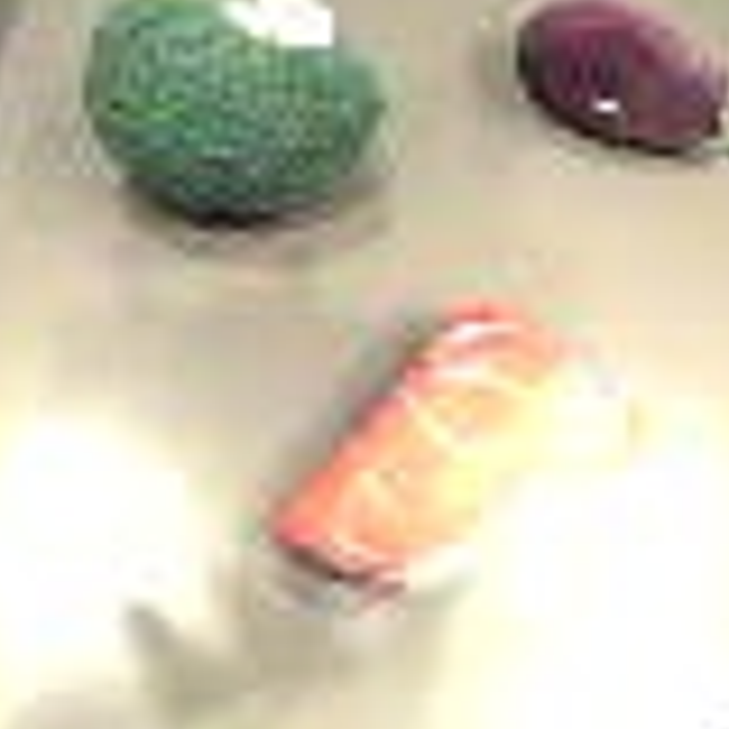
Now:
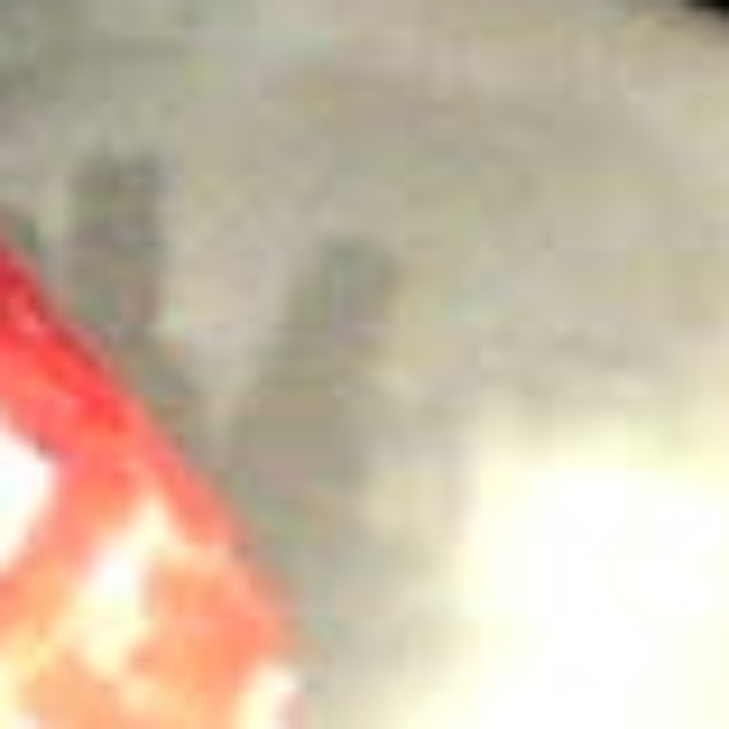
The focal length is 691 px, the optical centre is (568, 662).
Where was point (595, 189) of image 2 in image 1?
[652, 267]
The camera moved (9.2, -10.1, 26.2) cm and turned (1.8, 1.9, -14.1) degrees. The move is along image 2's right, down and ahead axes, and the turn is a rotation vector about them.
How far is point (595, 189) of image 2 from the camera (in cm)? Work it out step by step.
Match in image 1: (652, 267)
Lens distortion: too large to triangulate
Depth ≈ 15.7 cm
